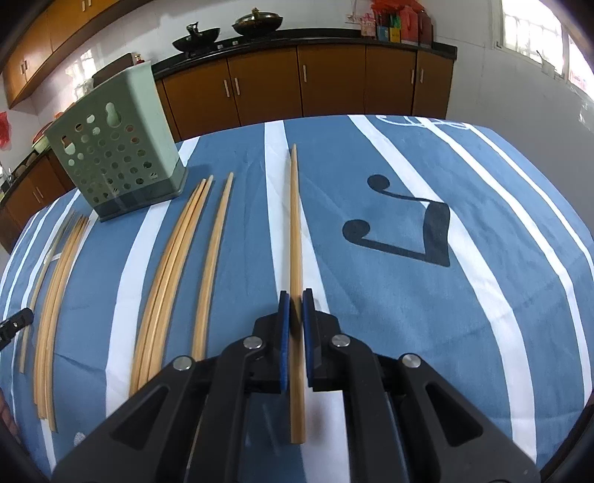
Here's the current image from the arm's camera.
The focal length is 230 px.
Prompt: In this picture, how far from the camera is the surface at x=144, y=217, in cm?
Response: 19.8 cm.

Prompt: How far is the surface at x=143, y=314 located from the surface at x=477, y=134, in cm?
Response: 55.2 cm.

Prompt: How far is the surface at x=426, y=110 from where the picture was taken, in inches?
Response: 50.2 in.

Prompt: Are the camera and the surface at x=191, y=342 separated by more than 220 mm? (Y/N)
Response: N.

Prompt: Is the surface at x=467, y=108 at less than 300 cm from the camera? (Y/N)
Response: Y.

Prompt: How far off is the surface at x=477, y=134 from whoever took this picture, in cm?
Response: 29.9 cm.

